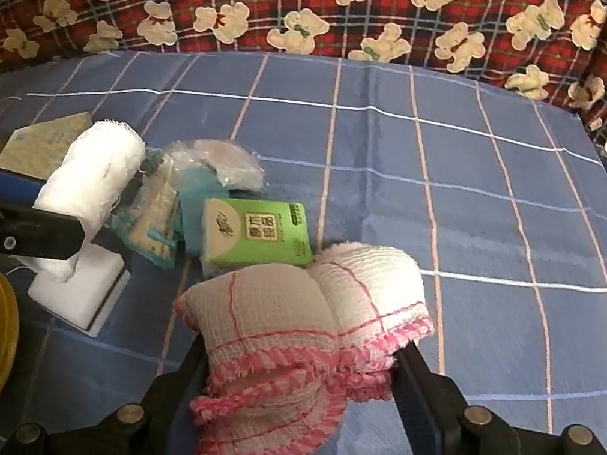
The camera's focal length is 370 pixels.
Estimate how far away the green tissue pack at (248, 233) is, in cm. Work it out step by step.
Physical size ≈ 6.8 cm
Opposite edges: (203, 233), (307, 233)
Size in pixels = 307 - 203 = 104 px
Distance from the camera = focal length · physical size / size in pixels = 370 · 6.8 / 104 = 24.2 cm
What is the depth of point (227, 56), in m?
0.419
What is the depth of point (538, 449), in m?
0.061
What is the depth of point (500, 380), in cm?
21.5
